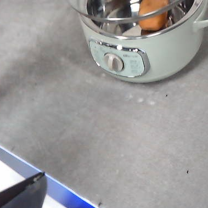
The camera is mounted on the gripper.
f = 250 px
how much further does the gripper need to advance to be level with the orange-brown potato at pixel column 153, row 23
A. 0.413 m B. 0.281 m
A

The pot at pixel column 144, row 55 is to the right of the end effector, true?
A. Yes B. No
A

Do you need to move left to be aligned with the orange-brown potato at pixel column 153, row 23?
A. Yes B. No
B

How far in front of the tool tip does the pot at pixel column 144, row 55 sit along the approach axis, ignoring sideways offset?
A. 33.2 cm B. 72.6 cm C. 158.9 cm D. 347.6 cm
A

